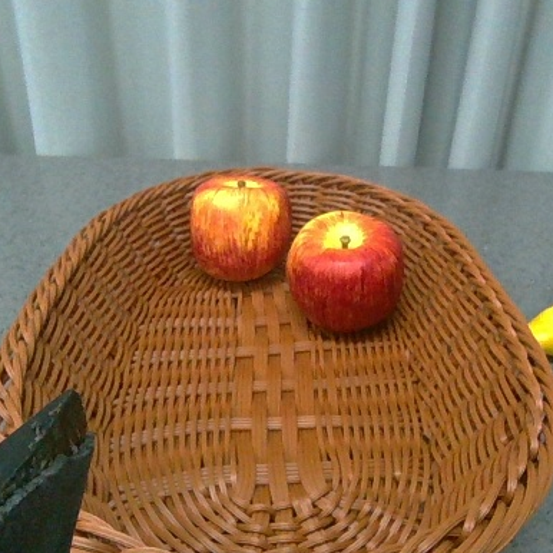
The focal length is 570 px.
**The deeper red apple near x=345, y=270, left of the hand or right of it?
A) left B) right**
B

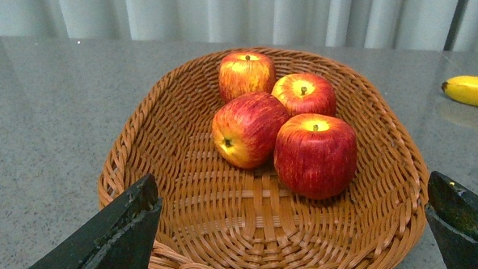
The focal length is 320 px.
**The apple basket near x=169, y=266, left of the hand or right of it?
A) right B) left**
B

